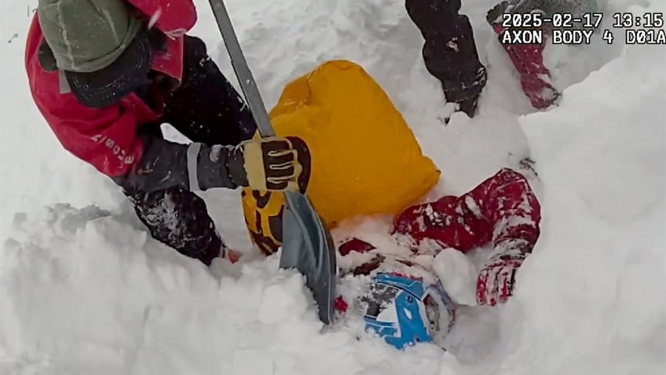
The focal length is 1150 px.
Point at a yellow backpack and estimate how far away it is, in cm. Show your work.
Pixel: (343, 152)
Edges: (260, 248), (389, 100)
Size in the image = √((389 − 260)² + (248 − 100)²) = 196 px
True size ≈ 49.6 cm
Depth = focal length × true size / size in the image = 1150 × 49.6 / 196 = 291.0 cm
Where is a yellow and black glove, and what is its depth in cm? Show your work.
Pixel: (271, 164)
Edges: (229, 163), (309, 164)
Size in the image = √((309 − 229)² + (164 − 163)²) = 80 px
True size ≈ 17.8 cm
Depth = focal length × true size / size in the image = 1150 × 17.8 / 80 = 255.9 cm
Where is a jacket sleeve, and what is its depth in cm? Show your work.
Pixel: (137, 150)
Edges: (37, 103), (243, 183)
Size in the image = √((243 − 37)² + (183 − 103)²) = 221 px
True size ≈ 49.6 cm
Depth = focal length × true size / size in the image = 1150 × 49.6 / 221 = 258.1 cm
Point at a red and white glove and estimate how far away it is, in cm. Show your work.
Pixel: (499, 277)
Edges: (481, 305), (516, 249)
Size in the image = √((516 − 481)² + (305 − 249)²) = 66 px
True size ≈ 14.4 cm
Depth = focal length × true size / size in the image = 1150 × 14.4 / 66 = 250.9 cm
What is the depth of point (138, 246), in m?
2.672
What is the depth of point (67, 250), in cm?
260.8
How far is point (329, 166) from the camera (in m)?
2.904
